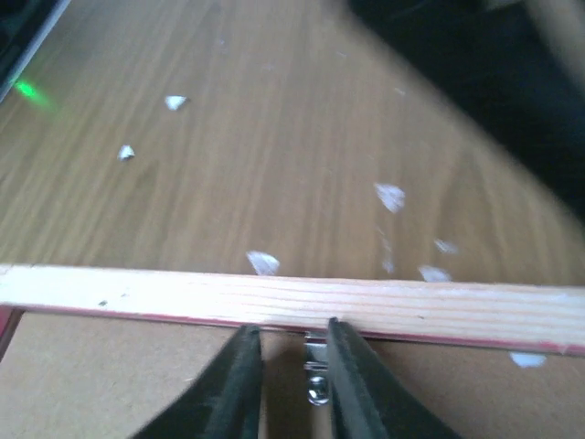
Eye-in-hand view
[INFO] the metal clip left-right offset: right by 0.006 meters
[INFO] depth of the metal clip: 0.113 meters
